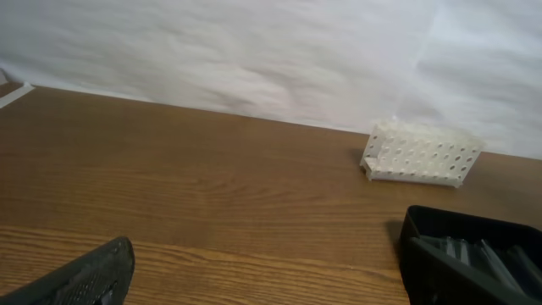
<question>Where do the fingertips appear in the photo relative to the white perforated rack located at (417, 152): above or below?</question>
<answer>below</answer>
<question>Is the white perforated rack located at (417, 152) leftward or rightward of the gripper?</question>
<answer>right</answer>
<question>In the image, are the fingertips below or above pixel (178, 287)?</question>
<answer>above</answer>
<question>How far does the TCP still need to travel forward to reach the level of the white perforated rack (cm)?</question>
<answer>35.5 cm</answer>
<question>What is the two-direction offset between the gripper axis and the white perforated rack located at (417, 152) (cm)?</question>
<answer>23.2 cm right, 13.0 cm down</answer>
